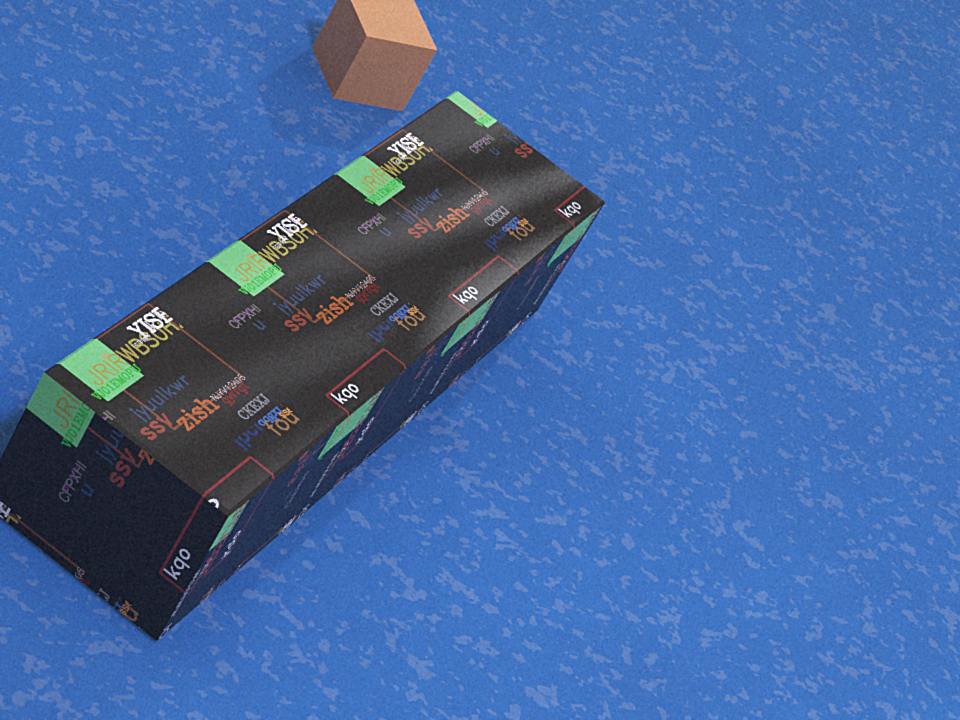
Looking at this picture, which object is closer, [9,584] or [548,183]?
[9,584]

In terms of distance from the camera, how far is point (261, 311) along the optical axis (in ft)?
2.153

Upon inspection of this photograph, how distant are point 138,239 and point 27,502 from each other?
4.71 inches

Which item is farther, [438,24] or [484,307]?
[438,24]

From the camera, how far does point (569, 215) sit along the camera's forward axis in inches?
29.39

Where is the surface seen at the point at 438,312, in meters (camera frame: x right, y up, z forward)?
(-0.010, 0.011, 0.688)

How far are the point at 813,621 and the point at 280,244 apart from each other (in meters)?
0.172

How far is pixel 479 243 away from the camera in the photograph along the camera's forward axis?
0.718 m

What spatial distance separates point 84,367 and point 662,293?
24.7 cm

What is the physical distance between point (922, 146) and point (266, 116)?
0.264 m

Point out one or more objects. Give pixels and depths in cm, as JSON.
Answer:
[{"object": "box", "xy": [286, 361], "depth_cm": 64.7}]

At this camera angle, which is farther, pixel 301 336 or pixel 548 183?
pixel 548 183

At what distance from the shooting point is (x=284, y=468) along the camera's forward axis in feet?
2.034

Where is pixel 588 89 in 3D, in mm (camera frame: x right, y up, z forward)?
(33, 83, 886)

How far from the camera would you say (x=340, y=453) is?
2.184 ft

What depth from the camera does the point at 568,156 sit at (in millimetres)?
851

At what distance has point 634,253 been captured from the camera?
2.718 feet

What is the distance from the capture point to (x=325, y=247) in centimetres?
68.6
